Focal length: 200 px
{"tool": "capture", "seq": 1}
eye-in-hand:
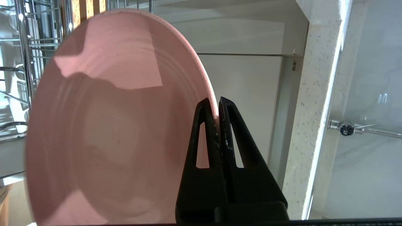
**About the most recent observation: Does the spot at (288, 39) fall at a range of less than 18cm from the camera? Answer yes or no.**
no

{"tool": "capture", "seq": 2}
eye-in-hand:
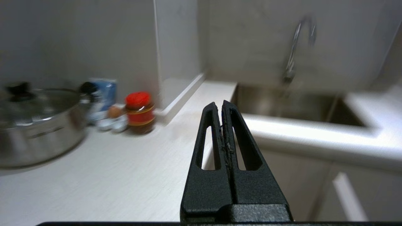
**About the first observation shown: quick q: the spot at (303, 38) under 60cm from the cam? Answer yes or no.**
yes

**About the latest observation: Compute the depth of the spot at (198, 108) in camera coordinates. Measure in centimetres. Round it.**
70

